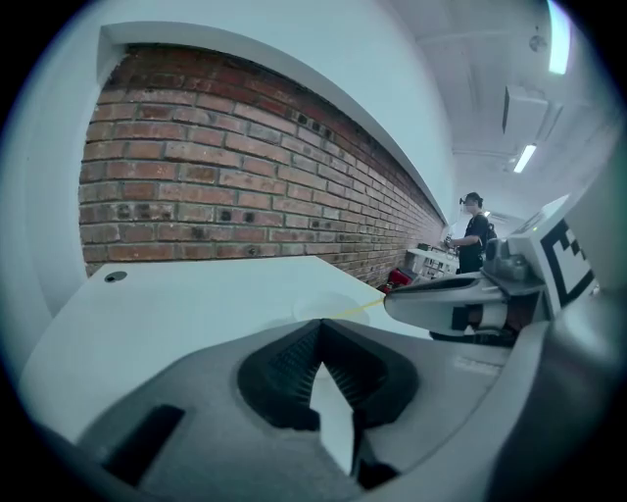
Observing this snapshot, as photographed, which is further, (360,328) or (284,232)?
(284,232)

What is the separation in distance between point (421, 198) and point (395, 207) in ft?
2.510

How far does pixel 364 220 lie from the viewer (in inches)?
34.61

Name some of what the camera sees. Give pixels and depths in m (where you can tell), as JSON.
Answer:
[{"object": "person", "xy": [475, 232]}, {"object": "faint cup", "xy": [323, 312], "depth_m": 0.224}]

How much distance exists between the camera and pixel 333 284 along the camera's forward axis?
44.2 centimetres

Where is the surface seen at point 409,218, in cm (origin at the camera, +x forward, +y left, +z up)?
(134.7, -94.6, 33.1)

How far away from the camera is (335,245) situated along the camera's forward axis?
77.9cm

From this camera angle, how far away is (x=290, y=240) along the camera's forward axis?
603mm

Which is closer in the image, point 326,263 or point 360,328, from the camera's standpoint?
point 360,328

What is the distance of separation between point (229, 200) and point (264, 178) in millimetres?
138

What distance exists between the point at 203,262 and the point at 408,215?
1.613 m

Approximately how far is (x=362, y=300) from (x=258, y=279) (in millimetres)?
291

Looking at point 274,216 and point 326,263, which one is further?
point 326,263

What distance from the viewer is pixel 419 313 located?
0.104 metres

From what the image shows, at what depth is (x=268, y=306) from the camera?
0.965ft

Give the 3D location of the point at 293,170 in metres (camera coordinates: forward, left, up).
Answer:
(0.519, 0.087, 0.307)

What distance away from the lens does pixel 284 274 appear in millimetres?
456

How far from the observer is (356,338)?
0.248 ft
